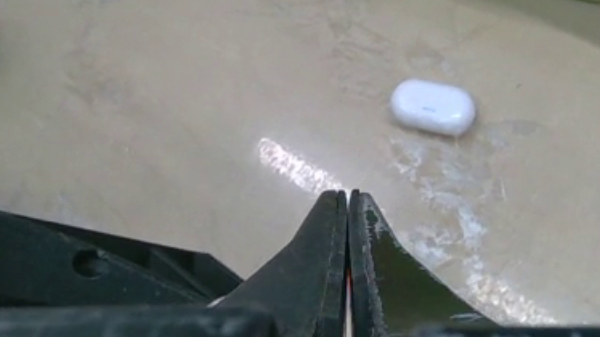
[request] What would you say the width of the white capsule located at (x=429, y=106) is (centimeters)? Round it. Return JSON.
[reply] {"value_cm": 4}
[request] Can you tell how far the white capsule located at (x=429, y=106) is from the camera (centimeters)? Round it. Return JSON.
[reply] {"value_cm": 49}
